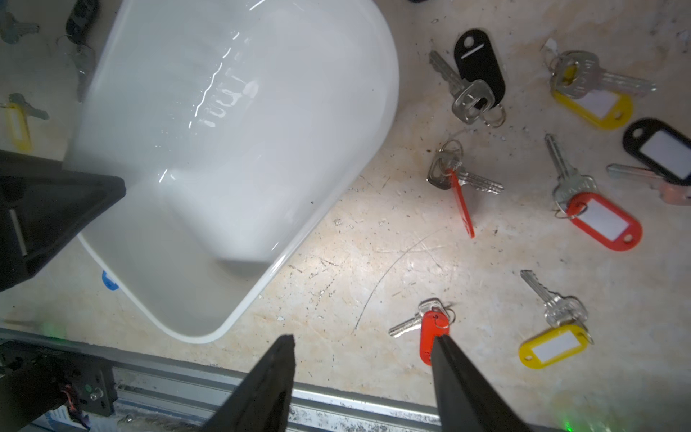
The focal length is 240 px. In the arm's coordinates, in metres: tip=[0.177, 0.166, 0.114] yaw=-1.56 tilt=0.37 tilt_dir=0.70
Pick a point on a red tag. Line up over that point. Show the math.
Red tag: at (425, 337)
Spot straight below the gripper: (389, 253)
Gap right in the picture ~ 0.031 m
Gap up in the picture ~ -0.065 m
Picture right, in the arm's axes = (cos(yaw), sin(yaw)) = (cos(-1.56), sin(-1.56)) = (0.011, -1.000)
Picture up, in the arm's axes = (-sin(yaw), cos(yaw)) = (1.000, 0.011)
Move = gap right * picture right + gap up * picture up = 0.031 * (0.011, -1.000) + (-0.065) * (1.000, 0.011) = (-0.065, -0.032) m
Goal = tip + move = (0.177, 0.166) + (-0.065, -0.032) = (0.112, 0.134) m
Length of the move = sqrt((-0.065)**2 + (-0.032)**2) = 0.072 m
Lined up before the move (within 0.02 m)? 0.072 >= 0.02, so no
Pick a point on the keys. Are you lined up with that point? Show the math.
Keys: at (601, 222)
Spot straight below the gripper: (389, 253)
Gap right in the picture ~ 0.138 m
Gap up in the picture ~ 0.033 m
Picture right, in the arm's axes = (cos(yaw), sin(yaw)) = (cos(-1.56), sin(-1.56)) = (0.011, -1.000)
Picture up, in the arm's axes = (-sin(yaw), cos(yaw)) = (1.000, 0.011)
Move = gap right * picture right + gap up * picture up = 0.138 * (0.011, -1.000) + 0.033 * (1.000, 0.011) = (0.035, -0.138) m
Goal = tip + move = (0.177, 0.166) + (0.035, -0.138) = (0.212, 0.028) m
Length of the move = sqrt(0.035**2 + (-0.138)**2) = 0.142 m
Lined up (within 0.02 m)? 0.142 >= 0.02, so no
